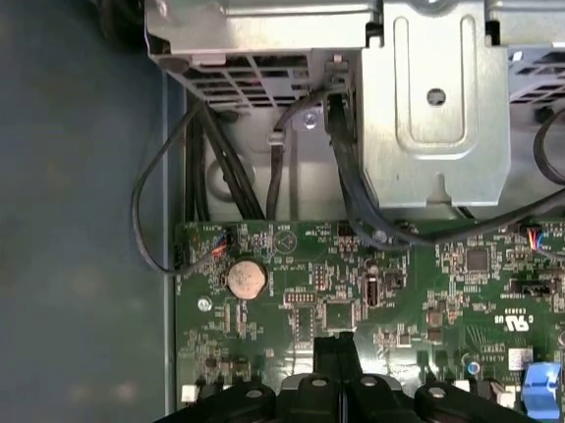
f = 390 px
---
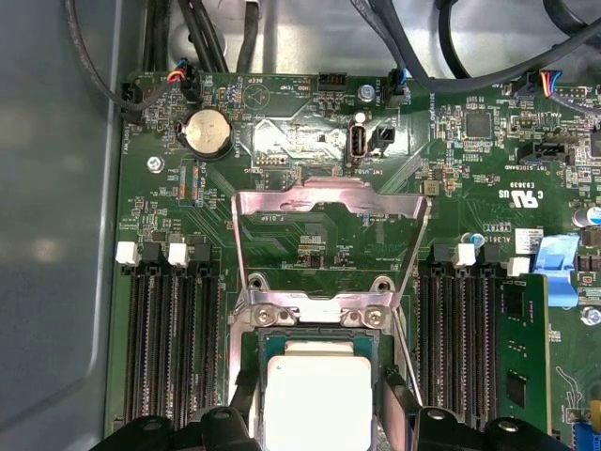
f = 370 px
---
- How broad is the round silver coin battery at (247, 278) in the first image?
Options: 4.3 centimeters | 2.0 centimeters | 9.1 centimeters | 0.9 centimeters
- 2.0 centimeters
